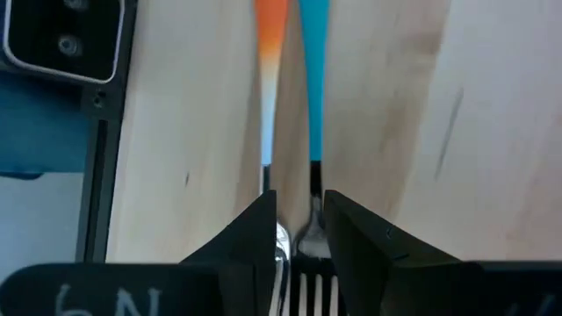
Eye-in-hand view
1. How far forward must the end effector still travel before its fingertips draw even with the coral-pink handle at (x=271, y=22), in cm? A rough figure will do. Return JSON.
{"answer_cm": 4}
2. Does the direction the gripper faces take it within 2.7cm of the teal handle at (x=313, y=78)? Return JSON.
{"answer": false}
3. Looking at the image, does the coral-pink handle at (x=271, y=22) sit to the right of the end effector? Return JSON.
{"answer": false}
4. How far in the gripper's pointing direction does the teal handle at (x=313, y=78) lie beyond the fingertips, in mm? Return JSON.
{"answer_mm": 30}
